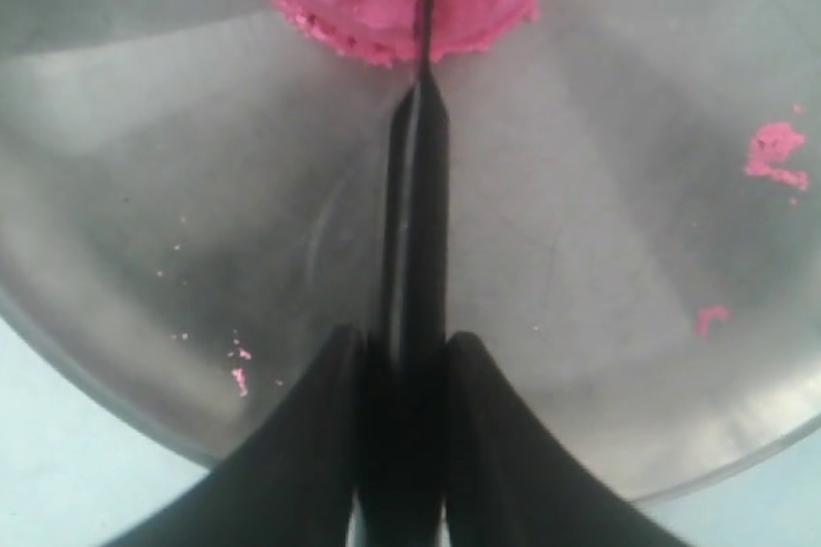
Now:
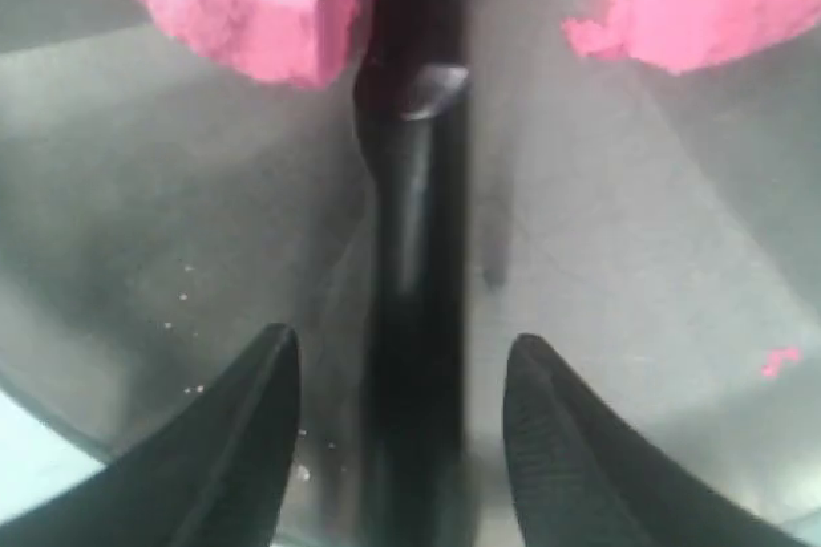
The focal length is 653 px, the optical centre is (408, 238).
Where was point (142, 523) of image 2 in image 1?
on the gripper
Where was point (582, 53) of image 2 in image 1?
moved
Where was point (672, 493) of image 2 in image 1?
on the gripper
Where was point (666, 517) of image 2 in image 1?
on the gripper
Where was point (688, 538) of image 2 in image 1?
on the gripper
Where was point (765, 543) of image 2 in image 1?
on the gripper
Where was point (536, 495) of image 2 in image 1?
on the gripper
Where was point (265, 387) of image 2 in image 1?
on the gripper
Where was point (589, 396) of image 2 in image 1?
on the gripper
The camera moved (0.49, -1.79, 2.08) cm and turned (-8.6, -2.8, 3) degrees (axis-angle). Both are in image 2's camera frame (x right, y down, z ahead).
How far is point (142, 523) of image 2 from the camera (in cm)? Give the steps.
In image 1: it moves with the camera, so can't triangulate
Depth by eye ≈ 6.4 cm
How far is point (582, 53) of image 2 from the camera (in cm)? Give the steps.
In image 1: it moved, so can't triangulate
Depth by eye ≈ 11.8 cm
